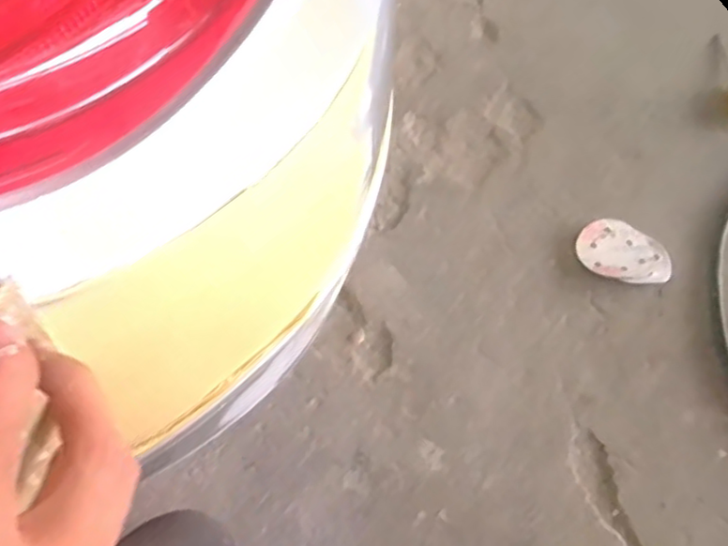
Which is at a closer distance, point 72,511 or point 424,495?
point 72,511

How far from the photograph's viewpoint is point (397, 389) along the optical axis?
0.896 meters

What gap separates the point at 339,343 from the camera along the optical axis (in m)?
0.924

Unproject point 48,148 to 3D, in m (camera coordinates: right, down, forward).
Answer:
(-0.109, -0.043, 0.214)

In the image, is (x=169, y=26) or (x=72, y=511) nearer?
(x=72, y=511)

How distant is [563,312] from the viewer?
96.0cm

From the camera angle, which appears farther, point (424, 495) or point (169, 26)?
point (424, 495)

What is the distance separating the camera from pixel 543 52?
4.149 ft

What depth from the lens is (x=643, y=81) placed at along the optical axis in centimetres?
124.0

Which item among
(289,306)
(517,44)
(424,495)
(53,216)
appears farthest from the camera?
(517,44)

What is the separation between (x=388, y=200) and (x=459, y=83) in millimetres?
329

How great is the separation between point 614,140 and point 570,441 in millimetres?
593

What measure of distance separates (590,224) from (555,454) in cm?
39.1

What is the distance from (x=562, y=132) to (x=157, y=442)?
3.272ft

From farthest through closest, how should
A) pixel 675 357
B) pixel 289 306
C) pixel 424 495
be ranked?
1. pixel 675 357
2. pixel 424 495
3. pixel 289 306

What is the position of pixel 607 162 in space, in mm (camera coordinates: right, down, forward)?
(438, -198, 1126)

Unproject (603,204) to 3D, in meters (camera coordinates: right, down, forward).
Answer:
(0.409, -0.116, 1.069)

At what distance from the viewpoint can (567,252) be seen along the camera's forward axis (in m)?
1.018

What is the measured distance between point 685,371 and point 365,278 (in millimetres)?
488

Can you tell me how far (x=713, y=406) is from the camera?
87.5 centimetres

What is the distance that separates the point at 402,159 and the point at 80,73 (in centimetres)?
93.3

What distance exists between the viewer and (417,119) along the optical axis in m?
1.172

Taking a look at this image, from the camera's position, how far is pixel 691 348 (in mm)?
919
